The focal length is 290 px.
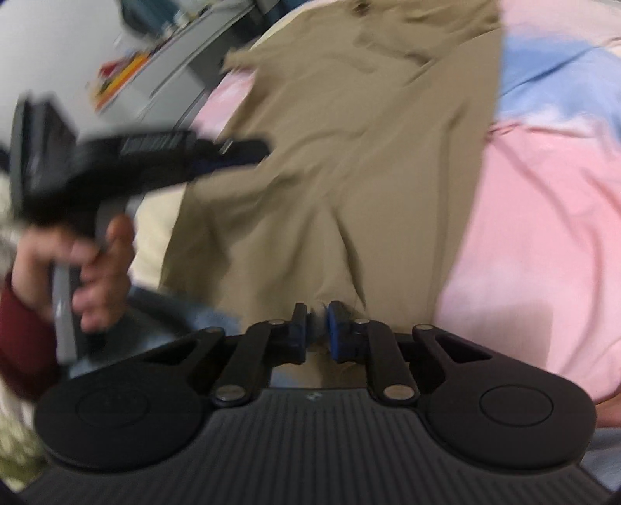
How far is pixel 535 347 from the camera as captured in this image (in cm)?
12.3

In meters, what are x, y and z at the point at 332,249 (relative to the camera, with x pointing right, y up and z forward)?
(0.011, -0.006, 0.205)

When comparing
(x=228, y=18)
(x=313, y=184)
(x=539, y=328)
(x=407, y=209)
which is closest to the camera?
(x=539, y=328)

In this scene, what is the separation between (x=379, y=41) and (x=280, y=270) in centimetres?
34.3

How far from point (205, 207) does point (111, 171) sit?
181mm

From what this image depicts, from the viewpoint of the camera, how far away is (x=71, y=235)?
0.448ft

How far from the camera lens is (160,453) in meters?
0.036

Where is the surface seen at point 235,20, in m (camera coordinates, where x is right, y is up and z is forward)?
(-0.468, 1.275, 1.255)

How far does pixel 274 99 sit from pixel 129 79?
1057 mm

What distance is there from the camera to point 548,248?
0.144 metres

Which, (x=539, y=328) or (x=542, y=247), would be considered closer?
(x=539, y=328)

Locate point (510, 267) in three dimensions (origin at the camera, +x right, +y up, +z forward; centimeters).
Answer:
(12.3, -1.6, 15.2)

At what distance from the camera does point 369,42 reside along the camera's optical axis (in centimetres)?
33.4

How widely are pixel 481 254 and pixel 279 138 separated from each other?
242 millimetres

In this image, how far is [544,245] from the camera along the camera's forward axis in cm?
14.6

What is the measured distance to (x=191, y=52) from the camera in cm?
113.0

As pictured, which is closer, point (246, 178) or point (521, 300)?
point (521, 300)

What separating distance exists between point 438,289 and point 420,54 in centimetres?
28.2

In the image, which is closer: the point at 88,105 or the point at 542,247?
the point at 542,247

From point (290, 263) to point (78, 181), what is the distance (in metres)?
0.165

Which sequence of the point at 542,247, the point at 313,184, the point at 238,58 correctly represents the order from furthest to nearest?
the point at 238,58 → the point at 313,184 → the point at 542,247

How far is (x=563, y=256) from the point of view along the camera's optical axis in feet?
0.442

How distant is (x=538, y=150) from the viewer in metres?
0.177
